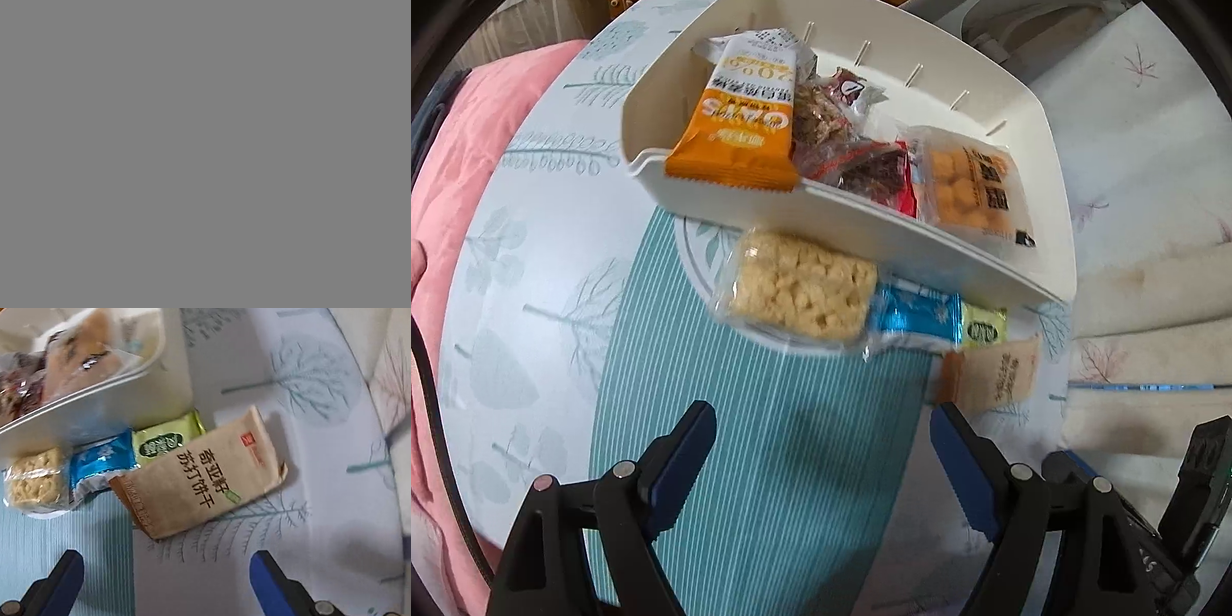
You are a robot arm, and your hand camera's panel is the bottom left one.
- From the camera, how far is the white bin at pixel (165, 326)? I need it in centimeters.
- roughly 15.7 cm
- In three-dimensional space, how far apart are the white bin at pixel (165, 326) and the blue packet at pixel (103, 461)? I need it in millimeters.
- roughly 125 mm
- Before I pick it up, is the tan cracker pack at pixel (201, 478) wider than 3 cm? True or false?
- true
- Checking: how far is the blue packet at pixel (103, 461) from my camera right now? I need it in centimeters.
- roughly 22.9 cm
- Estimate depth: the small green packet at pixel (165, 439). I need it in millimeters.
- roughly 217 mm
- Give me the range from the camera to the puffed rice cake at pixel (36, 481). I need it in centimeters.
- roughly 25.2 cm
